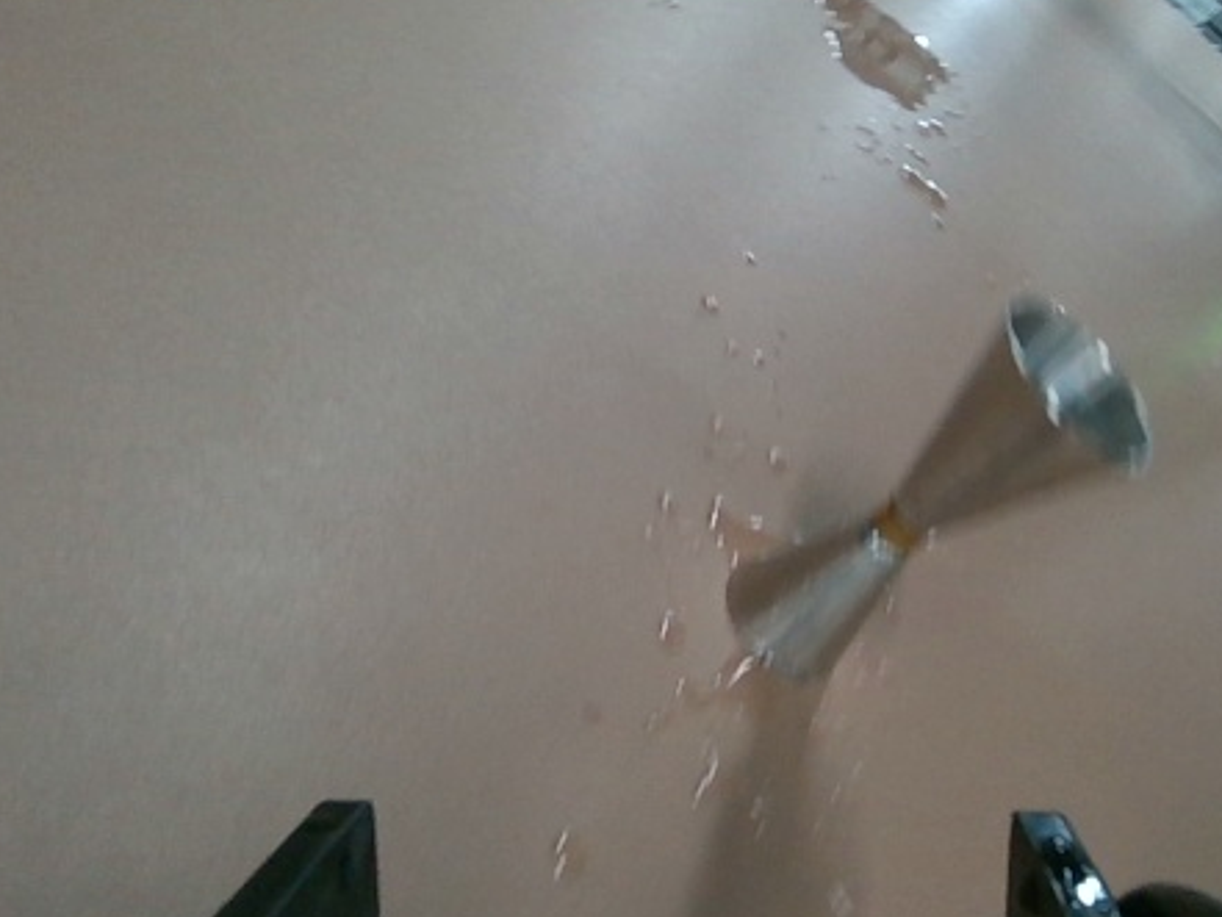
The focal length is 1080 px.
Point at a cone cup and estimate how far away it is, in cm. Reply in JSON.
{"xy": [949, 497], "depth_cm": 27.6}
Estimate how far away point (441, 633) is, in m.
0.246
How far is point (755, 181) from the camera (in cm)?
47.0
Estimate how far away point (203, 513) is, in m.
0.228
